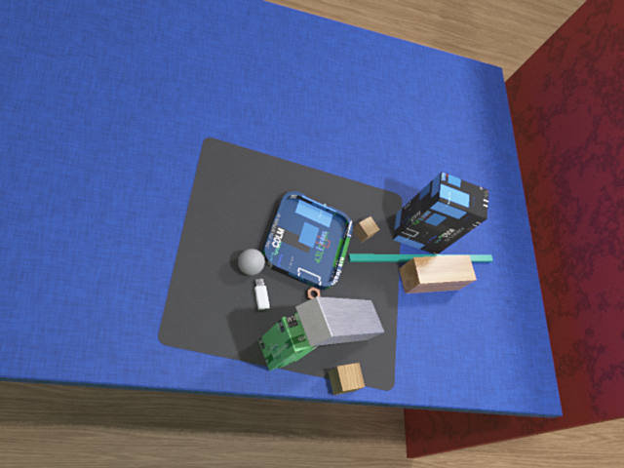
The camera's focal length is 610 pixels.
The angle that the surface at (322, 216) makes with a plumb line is 89°.
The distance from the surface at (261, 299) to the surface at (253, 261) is 6.1 centimetres.
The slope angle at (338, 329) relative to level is 42°.
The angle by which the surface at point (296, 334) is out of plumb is 90°.
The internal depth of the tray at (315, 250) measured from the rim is 1.2 centimetres.
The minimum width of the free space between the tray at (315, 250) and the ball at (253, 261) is 0.8 centimetres.
